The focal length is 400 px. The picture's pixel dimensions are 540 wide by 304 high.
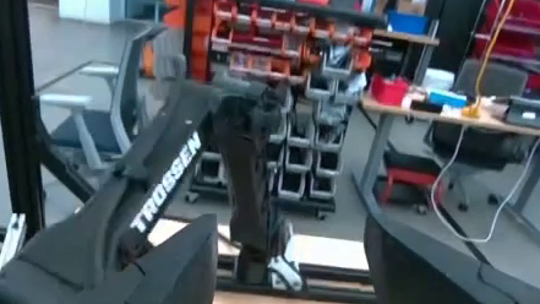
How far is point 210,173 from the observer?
2368 millimetres

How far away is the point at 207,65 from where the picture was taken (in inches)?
92.87

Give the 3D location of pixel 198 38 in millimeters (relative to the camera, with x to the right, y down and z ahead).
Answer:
(-433, -684, 2395)

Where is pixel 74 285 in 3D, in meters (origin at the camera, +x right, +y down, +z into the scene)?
(-0.117, 0.079, 0.227)

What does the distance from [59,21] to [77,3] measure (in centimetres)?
45.0

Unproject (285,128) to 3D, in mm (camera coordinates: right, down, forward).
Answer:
(87, -135, 2271)

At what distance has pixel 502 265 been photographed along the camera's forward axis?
2.360m

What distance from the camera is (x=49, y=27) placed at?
502.4 centimetres

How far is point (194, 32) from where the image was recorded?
2.421 m

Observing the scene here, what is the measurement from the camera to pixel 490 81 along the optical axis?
9.220 feet

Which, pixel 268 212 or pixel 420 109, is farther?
pixel 420 109

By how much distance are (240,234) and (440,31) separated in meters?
4.787

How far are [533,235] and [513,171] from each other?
3.060 feet

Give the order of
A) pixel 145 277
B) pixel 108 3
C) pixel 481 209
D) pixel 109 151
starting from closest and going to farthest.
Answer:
pixel 145 277 → pixel 109 151 → pixel 481 209 → pixel 108 3

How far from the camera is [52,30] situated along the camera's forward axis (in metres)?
4.972

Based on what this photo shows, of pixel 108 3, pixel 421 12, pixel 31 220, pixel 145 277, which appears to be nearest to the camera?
pixel 145 277

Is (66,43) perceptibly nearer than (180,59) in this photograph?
No

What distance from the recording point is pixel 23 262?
238 mm

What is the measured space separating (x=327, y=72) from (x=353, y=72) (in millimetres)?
143

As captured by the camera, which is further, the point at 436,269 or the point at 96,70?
the point at 96,70

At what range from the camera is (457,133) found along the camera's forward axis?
263.3 centimetres

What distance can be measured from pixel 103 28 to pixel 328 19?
13.535 feet

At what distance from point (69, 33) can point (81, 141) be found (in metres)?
3.806
